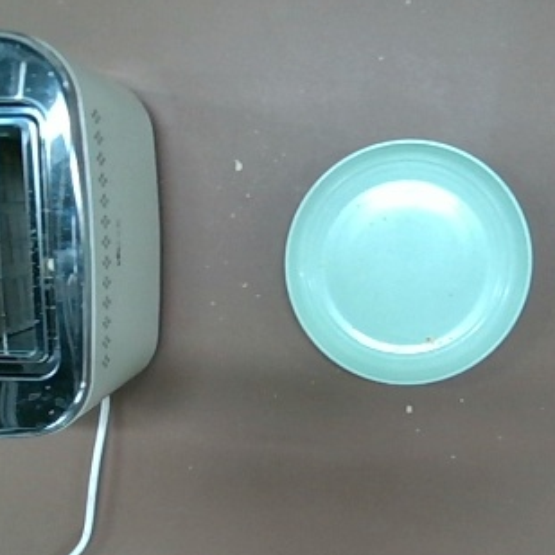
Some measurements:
Width-wise, the plate near x=410, y=241 comes in at 19.8 cm.
Between the plate near x=410, y=241 and the toaster, the nearer to the camera turns out to be the toaster.
Going straight from the plate near x=410, y=241 to the toaster near x=42, y=142 covers 29.8 cm.
